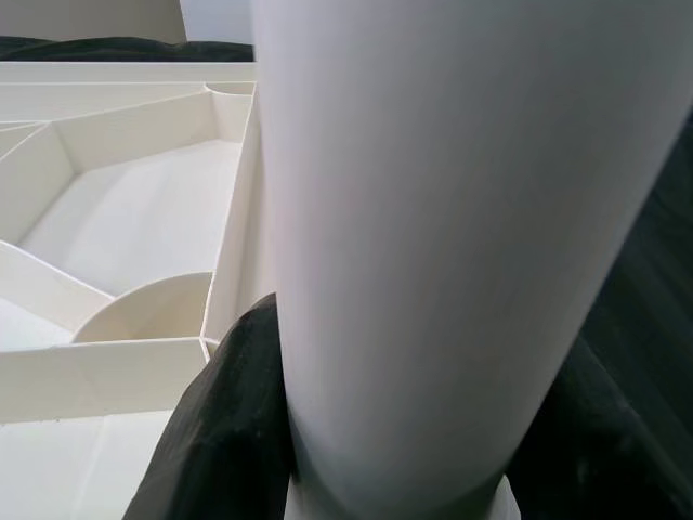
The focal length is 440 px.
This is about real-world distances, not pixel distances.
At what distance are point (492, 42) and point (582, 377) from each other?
0.151 feet

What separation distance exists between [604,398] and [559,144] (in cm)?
3.6

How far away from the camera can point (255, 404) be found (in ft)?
0.19

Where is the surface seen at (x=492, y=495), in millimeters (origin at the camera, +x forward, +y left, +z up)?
(64, -21, -35)

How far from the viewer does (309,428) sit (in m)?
0.06

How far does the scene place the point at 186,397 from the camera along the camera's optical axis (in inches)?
2.41

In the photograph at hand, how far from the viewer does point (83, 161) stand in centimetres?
36.7

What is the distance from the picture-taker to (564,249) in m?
0.05

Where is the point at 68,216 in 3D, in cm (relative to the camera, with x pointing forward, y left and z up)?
(32.4, 20.5, 2.9)

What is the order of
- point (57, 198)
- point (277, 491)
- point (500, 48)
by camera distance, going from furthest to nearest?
point (57, 198), point (277, 491), point (500, 48)

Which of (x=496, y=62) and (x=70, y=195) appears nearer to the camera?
(x=496, y=62)

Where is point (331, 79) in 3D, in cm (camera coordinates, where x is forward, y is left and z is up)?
(4.4, 0.1, 1.8)

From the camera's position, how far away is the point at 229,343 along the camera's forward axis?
66 millimetres

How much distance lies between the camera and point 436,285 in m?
0.05

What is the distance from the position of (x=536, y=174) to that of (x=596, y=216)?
0.40 inches

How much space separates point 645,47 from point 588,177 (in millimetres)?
12

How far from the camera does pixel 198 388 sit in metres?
0.06

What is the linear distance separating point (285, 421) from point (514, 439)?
0.103ft

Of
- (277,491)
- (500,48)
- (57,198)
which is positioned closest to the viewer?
(500,48)

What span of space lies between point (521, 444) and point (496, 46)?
52mm

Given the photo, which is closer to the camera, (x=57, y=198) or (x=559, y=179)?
(x=559, y=179)

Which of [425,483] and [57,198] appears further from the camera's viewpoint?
[57,198]

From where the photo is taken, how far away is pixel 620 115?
0.139ft
